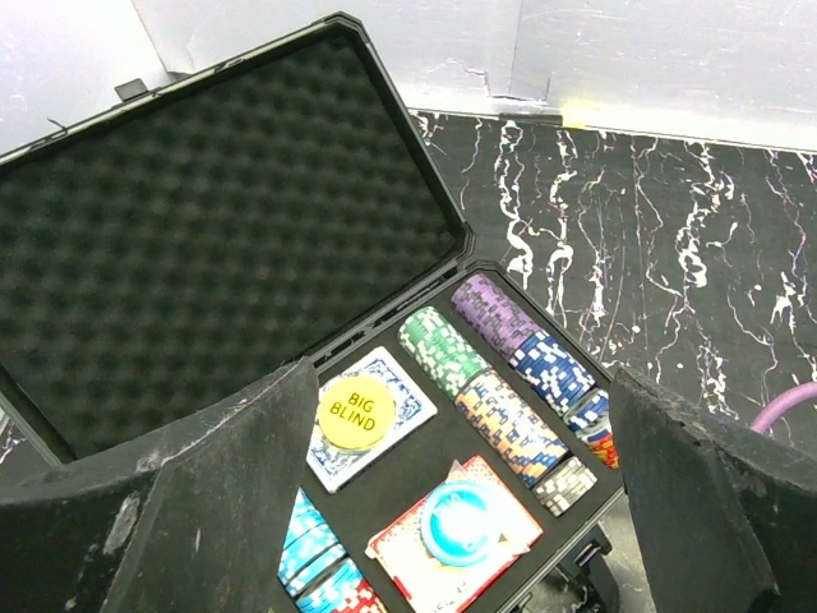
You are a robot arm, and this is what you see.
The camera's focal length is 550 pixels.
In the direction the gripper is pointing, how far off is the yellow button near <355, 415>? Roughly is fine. ~10 cm
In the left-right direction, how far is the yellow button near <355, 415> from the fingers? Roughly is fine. 7 cm left
